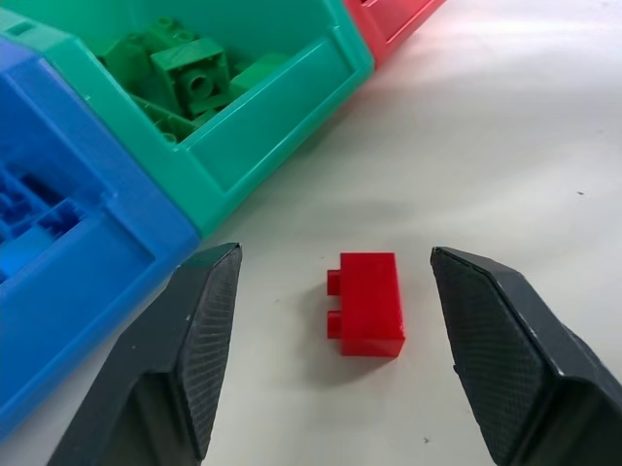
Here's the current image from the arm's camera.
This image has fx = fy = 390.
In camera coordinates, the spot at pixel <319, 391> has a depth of 12.4 centimeters.
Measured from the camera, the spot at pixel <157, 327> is 6.3 centimeters away.
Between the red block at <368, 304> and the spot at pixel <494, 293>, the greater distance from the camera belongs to the red block at <368, 304>.
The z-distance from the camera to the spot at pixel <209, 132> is 13.6 centimeters.
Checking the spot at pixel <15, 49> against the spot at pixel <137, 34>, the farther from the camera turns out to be the spot at pixel <137, 34>.
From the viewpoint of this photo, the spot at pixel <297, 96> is 15.9 centimeters away.
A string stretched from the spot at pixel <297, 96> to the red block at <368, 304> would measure 9.1 centimeters.
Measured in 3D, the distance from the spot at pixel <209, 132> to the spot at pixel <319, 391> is 9.7 centimeters.
